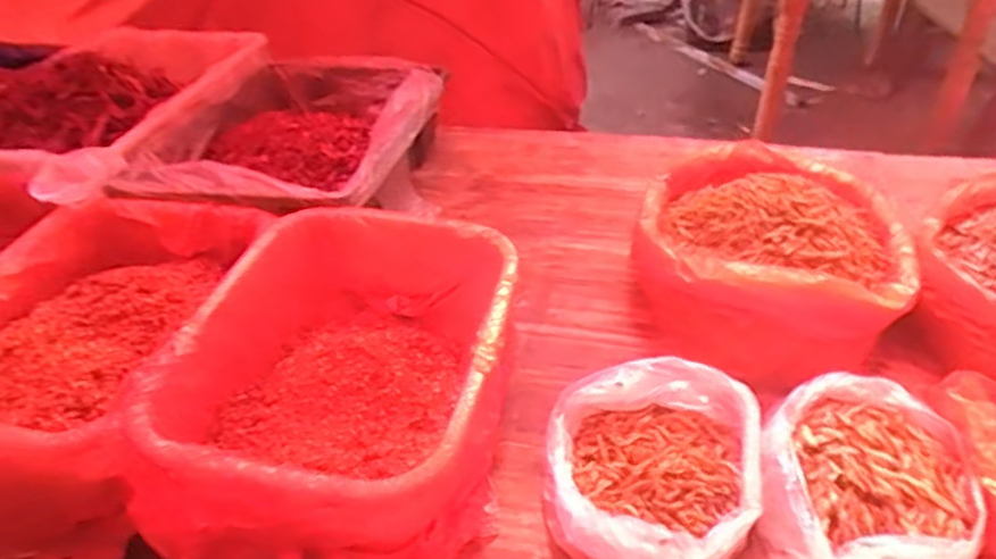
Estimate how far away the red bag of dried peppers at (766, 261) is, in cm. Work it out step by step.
Opposite edges: (631, 261), (917, 261)
Physical size ≈ 35.3 cm
Size in the image = 917 − 631 = 286 px
Focal length ≈ 720 px
Depth = focal length × physical size / size in the image = 720 × 35.3 / 286 = 88.9 cm
